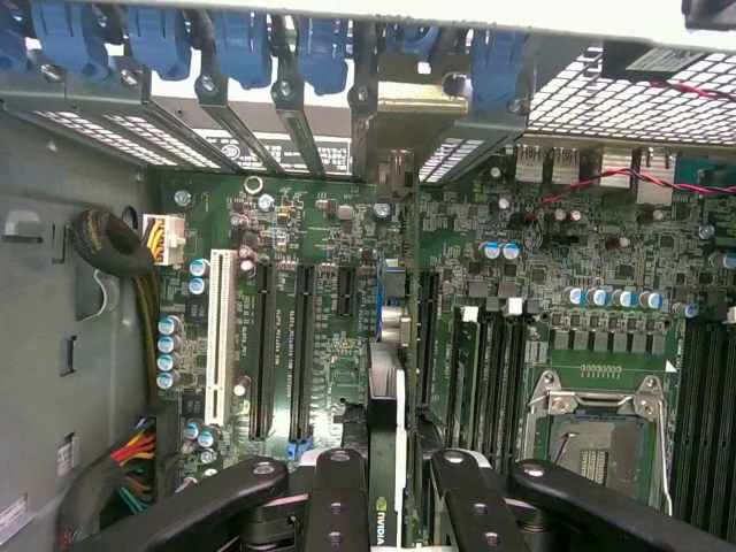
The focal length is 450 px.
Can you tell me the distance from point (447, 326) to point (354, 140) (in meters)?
0.115

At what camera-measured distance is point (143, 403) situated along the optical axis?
0.229m

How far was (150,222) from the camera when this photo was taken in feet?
0.664

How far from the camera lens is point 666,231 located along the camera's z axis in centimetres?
23.5

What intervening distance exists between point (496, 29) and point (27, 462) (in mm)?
189

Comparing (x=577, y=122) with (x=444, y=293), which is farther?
(x=444, y=293)

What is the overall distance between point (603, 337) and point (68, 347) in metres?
0.243

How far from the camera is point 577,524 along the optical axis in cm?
8.7

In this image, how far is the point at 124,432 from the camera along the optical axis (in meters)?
0.215

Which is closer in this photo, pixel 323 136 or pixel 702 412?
pixel 323 136

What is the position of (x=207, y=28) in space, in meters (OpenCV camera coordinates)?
(-0.040, -0.063, 0.112)

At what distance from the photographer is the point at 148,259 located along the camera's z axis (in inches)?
7.40

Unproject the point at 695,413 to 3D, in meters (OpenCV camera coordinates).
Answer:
(0.175, 0.070, 0.239)

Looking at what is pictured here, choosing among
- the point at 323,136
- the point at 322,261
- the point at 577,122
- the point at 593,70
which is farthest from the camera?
the point at 322,261

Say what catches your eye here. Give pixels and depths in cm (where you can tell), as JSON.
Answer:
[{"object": "green motherboard", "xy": [322, 230], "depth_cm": 23.0}, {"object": "gpu", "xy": [386, 390]}, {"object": "empty processor socket", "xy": [598, 437], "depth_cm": 23.8}]

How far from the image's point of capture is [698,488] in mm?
241

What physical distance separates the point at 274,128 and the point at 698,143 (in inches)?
7.14

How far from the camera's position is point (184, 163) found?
8.15 inches
